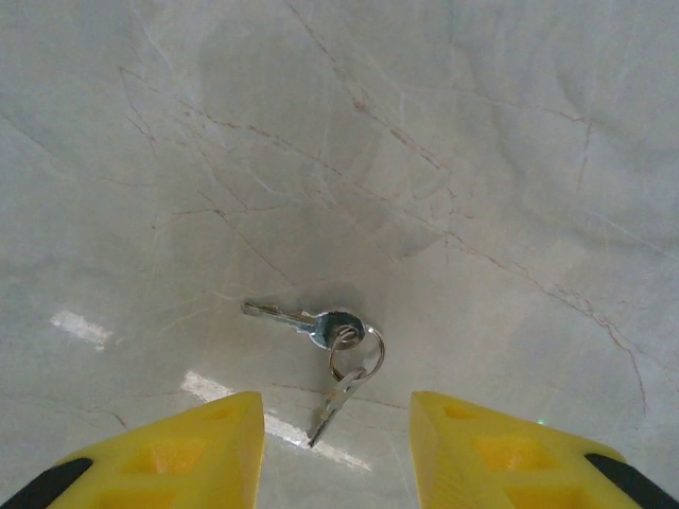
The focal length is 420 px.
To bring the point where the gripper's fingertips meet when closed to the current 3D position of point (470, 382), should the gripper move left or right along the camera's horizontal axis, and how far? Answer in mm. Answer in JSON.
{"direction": "right", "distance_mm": 38}

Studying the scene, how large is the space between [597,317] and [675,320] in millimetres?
25

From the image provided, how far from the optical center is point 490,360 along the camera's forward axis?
115mm

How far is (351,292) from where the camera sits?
102 mm

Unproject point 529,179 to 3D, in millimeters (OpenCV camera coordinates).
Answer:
(46, -18, 97)

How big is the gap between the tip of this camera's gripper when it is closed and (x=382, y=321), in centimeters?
2.6

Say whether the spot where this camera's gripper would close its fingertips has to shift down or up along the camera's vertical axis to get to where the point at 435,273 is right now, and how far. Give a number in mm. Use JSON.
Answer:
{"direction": "up", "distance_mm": 31}

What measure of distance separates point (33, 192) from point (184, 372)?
0.053 m

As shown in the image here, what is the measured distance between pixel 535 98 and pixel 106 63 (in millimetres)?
89

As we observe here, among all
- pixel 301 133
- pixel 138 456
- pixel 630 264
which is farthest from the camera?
pixel 630 264

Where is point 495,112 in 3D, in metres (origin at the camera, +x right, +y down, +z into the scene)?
(0.036, -0.031, 0.091)

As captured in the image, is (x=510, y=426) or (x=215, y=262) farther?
(x=215, y=262)

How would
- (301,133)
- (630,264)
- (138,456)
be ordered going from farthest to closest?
1. (630,264)
2. (301,133)
3. (138,456)

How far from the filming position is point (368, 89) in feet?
0.283

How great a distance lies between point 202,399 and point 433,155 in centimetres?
8.4

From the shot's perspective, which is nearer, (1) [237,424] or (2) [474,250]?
(1) [237,424]

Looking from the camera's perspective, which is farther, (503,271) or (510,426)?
(503,271)

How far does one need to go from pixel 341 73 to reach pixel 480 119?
3.2cm

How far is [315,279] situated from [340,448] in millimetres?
54

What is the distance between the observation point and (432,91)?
88 millimetres

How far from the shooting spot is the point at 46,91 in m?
0.079

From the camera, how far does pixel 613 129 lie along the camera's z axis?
0.314 feet

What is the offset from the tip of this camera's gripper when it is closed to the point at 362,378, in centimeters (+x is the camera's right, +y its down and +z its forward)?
(0.7, -0.2, 1.9)

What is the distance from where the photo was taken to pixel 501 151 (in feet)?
0.309

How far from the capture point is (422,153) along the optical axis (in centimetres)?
9.2

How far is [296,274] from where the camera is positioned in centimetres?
9.9

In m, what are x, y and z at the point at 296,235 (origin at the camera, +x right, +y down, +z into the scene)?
(-0.008, -0.005, 0.096)
